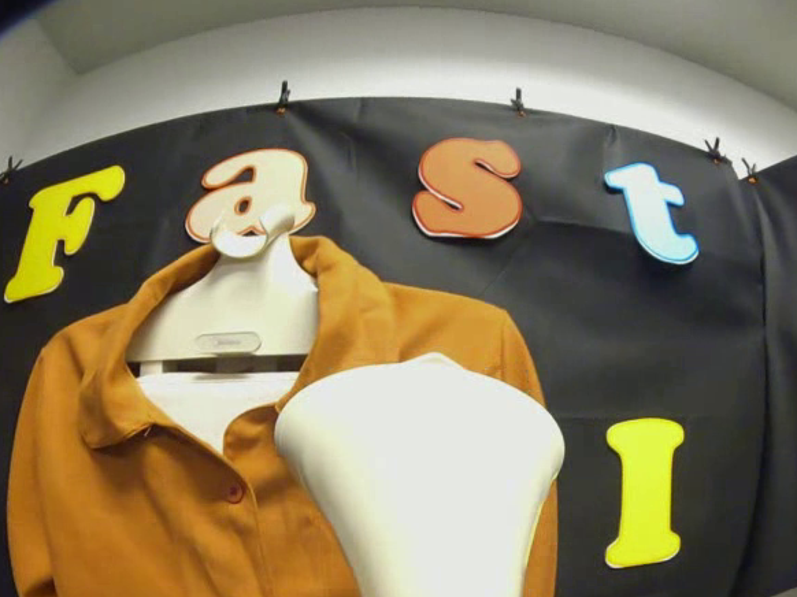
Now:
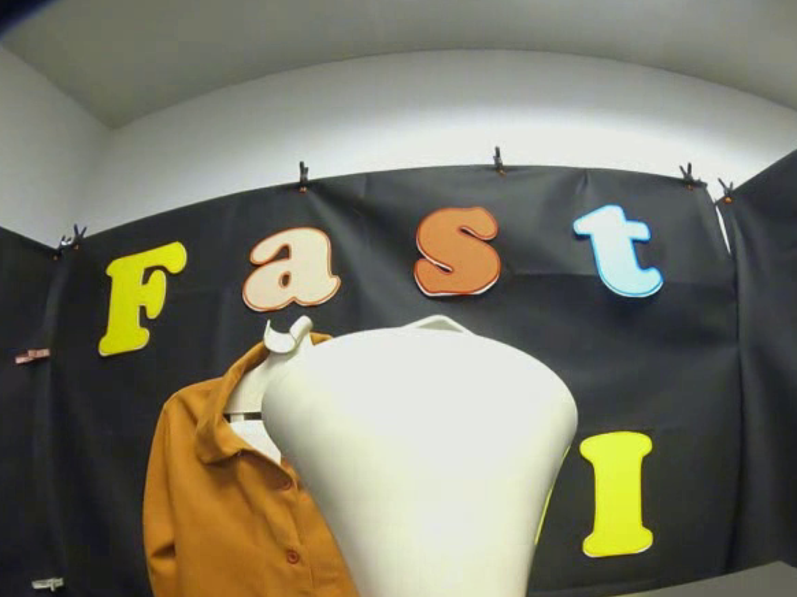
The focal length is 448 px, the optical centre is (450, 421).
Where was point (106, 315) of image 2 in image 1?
[19, 253]
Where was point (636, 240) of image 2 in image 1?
[670, 203]
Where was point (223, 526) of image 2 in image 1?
[125, 558]
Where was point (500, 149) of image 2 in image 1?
[521, 92]
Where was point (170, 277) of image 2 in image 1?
[100, 205]
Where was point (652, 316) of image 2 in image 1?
[684, 289]
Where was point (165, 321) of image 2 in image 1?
[85, 257]
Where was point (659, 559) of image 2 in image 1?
[679, 568]
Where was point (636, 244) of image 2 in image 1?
[670, 207]
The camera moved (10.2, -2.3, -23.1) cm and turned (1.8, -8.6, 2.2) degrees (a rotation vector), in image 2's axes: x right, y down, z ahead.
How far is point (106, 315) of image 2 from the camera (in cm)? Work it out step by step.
In image 1: (19, 253)
Lens distortion: too large to triangulate
Depth ≈ 88.2 cm
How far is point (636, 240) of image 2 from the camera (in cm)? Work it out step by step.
In image 1: (670, 203)
Lens distortion: too large to triangulate
Depth ≈ 93.0 cm
